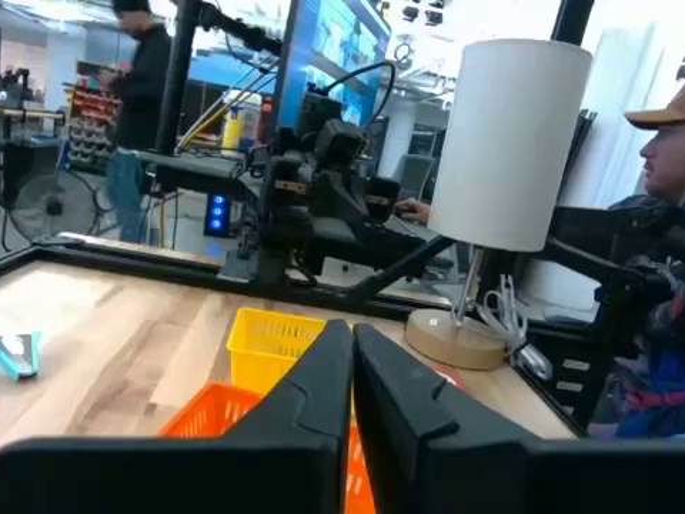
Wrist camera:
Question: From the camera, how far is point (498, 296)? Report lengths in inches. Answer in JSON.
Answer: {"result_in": 29.1}

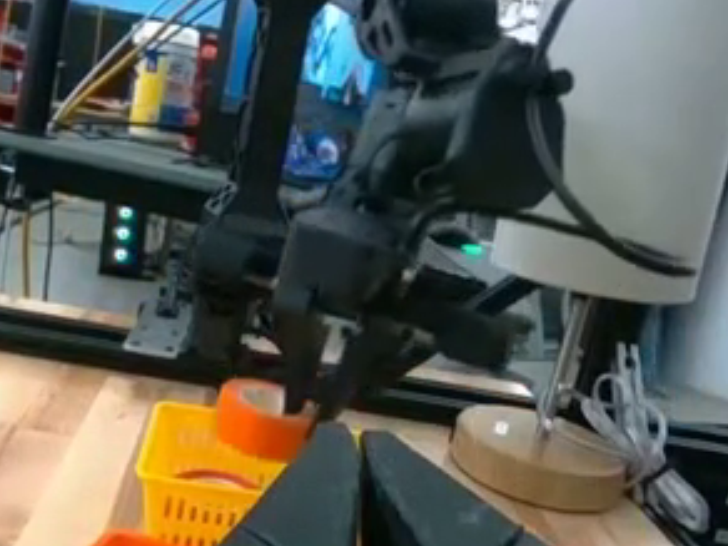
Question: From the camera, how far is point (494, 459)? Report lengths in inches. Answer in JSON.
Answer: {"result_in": 25.5}

